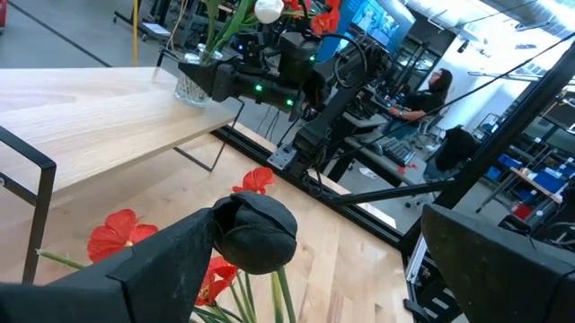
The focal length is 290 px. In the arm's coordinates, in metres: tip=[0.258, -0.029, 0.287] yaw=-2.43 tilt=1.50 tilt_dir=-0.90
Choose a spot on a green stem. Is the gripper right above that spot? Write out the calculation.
Green stem: at (40, 252)
Going straight down, the gripper lands at: (296, 242)
Offset right in the picture ≈ -0.145 m
Offset up in the picture ≈ 0.112 m, ignoring height (the point only appears below the landing spot because of the viewpoint)
Picture right, in the arm's axes = (cos(yaw), sin(yaw)) = (cos(-2.43), sin(-2.43)) = (-0.757, -0.653)
Picture up, in the arm's axes = (-sin(yaw), cos(yaw)) = (0.653, -0.757)
Move = offset right × picture right + offset up × picture up = -0.145 × (-0.757, -0.653) + 0.112 × (0.653, -0.757) = (0.183, 0.010) m
New position = tip + move = (0.258, -0.029) + (0.183, 0.010) = (0.441, -0.019) m
Length of the move = √(0.183² + 0.010²) = 0.183 m
Lined up (within 0.02 m)? 0.183 ≥ 0.02, so no
